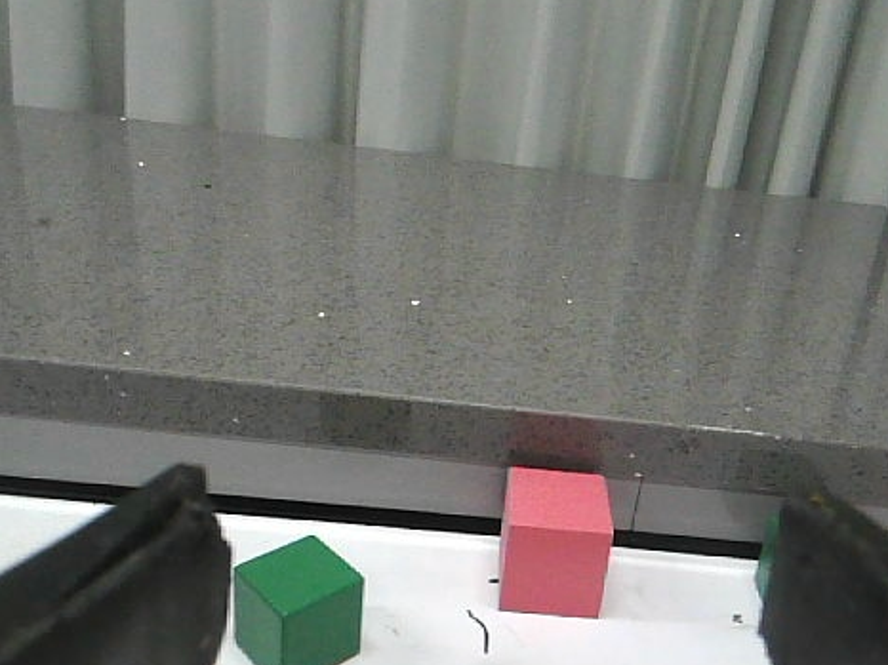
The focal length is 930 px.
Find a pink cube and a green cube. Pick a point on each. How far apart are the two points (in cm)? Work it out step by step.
Pink cube: pixel (557, 536), depth ≈ 52.0 cm
Green cube: pixel (298, 597), depth ≈ 46.2 cm
Difference across the image ≈ 13.1 cm
Depth difference = 52.0 - 46.2 = 5.8 cm
Total distance = √(difference across the image² + depth difference²) = √(13.1² + 5.8²) = 14.3 cm
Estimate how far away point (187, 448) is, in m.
0.587
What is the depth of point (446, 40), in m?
1.124
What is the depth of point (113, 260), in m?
0.715
